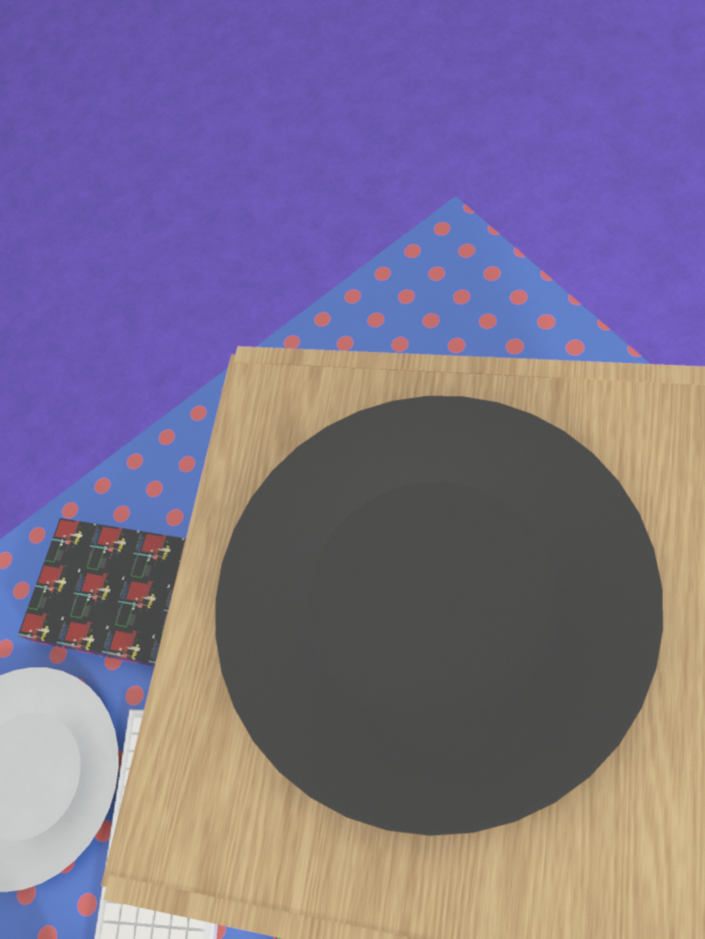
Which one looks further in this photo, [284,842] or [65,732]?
[65,732]

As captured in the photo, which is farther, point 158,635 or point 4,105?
point 4,105

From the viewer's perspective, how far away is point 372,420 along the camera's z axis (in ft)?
1.797

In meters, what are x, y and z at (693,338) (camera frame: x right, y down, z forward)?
(0.792, -0.304, 2.017)

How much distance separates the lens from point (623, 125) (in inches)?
90.48

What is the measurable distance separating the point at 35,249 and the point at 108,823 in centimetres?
198.9

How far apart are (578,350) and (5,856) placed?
2.923 ft

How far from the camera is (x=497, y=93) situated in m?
2.427

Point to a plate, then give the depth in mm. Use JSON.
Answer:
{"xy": [439, 615], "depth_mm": 501}

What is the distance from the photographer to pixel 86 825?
0.957 metres

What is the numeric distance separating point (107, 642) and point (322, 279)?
1473mm

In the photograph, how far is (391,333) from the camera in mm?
1147

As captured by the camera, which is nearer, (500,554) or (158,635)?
(500,554)

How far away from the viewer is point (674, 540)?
0.496 m

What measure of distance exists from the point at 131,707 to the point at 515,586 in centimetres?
65.8

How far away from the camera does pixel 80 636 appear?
3.358ft

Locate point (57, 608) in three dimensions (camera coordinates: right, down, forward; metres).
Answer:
(-0.355, 0.167, 1.044)

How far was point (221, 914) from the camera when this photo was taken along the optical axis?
18.25 inches
